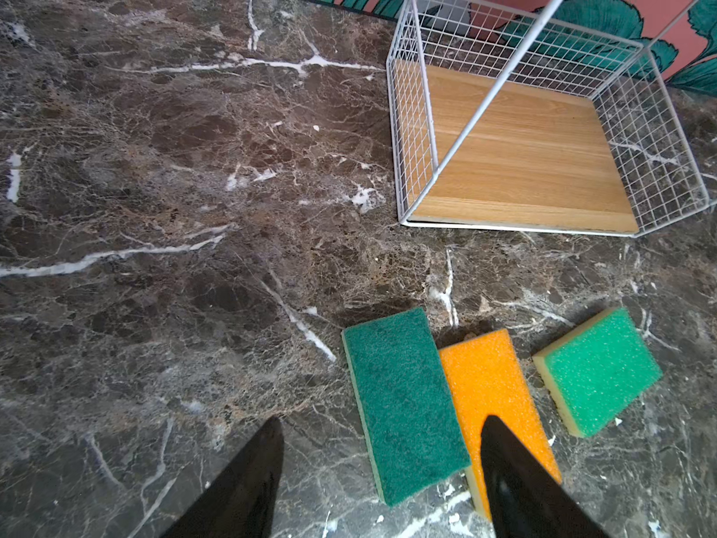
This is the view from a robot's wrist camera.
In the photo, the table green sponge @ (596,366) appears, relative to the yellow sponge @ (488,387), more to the right.
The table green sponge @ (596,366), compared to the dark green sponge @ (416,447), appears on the right side in the image.
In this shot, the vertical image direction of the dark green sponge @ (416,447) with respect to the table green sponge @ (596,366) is down.
